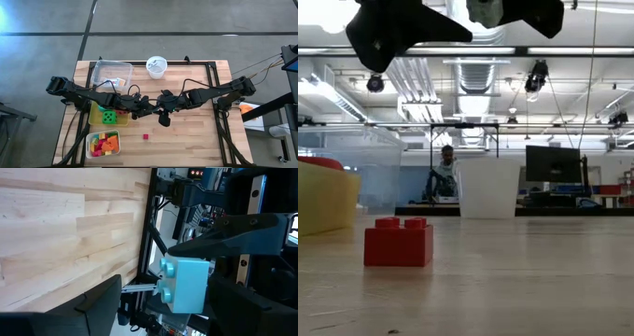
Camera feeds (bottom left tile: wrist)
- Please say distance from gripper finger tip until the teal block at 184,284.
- Roughly 1.0 in
